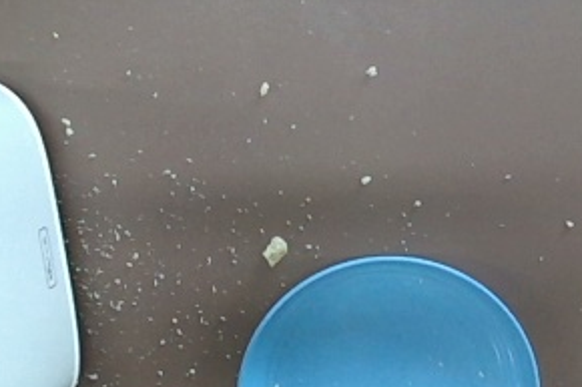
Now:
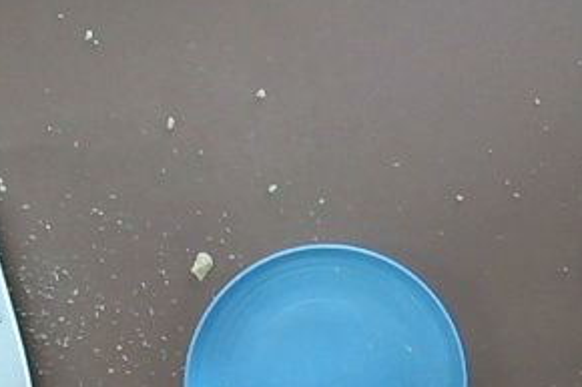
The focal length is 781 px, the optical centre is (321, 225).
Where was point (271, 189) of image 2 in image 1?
[364, 181]
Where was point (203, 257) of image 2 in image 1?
[278, 242]
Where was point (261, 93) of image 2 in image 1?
[372, 70]
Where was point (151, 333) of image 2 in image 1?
[210, 311]
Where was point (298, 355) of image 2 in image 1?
[362, 361]
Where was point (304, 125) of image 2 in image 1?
[413, 114]
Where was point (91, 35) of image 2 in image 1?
out of view
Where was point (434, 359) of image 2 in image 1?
out of view
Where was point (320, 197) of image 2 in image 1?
[416, 197]
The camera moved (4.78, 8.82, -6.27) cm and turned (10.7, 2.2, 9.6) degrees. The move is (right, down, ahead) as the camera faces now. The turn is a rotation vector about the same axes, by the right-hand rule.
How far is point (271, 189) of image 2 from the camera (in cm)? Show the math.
Match in image 1: (364, 181)
Lens distortion: small
Corrected for the turn = (364, 181) rotated by (-10.7, -2.2, -9.6) degrees = (338, 323)
Parallax in y = 323 - 189 = 134 px
Pixels from centre = 323 - 225 = 98 px
Depth = (focal length * move down - pixels from centre * move ahead) / parallax = (781 * 8.82 - 98 * (-6.27)) / 134 = (6888.42 - (-614.46)) / 134 = 7502.88 / 134 = 56.0 cm
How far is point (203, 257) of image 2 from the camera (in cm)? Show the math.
Match in image 1: (278, 242)
Lens distortion: small
Corrected for the turn = (278, 242) rotated by (-10.7, -2.2, -9.6) degrees = (263, 400)
Parallax in y = 400 - 257 = 143 px
Pixels from centre = 400 - 225 = 175 px
Depth = (focal length * move down - pixels from centre * move ahead) / parallax = (781 * 8.82 - 175 * (-6.27)) / 143 = (6888.42 - (-1097.25)) / 143 = 7985.67 / 143 = 55.8 cm
